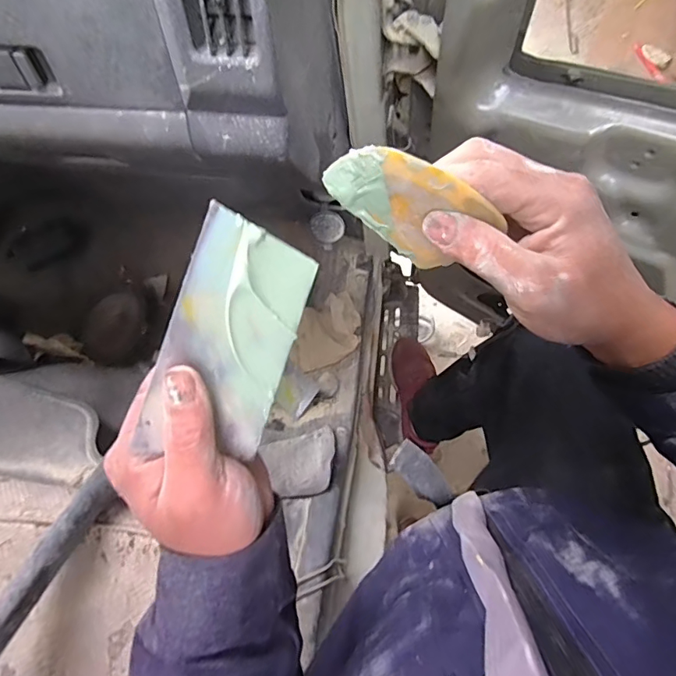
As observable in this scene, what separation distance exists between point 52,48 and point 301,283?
0.30m

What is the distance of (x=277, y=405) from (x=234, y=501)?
61.2 cm

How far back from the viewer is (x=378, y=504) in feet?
2.60

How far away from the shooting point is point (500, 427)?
70.7 cm

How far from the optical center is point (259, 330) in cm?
28.6

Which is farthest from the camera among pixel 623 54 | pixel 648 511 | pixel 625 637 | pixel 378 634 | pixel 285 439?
pixel 623 54

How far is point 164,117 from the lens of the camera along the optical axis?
405mm

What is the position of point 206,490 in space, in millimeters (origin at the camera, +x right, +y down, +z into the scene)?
(-68, 78, 262)

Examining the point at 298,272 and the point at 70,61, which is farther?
the point at 70,61

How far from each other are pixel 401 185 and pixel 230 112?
0.22 metres

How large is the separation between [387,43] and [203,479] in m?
0.49

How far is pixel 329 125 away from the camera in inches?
20.86

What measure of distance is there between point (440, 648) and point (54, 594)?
1.089 feet

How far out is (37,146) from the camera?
0.46 meters

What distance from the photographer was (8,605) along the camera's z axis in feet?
1.21

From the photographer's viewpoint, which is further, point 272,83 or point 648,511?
point 648,511

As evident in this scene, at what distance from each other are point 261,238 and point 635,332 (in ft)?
0.71

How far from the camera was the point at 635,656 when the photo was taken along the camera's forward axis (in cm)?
20.9

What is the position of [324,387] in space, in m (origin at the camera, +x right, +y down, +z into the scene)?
(-0.022, 0.085, 0.890)

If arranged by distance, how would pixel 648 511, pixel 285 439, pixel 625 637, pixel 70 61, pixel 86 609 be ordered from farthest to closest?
pixel 285 439 → pixel 648 511 → pixel 86 609 → pixel 70 61 → pixel 625 637

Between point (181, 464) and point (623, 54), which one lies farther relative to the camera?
point (623, 54)

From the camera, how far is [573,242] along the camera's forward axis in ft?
0.75

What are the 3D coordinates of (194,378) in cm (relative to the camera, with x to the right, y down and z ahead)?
(-7.6, 2.0, 26.1)
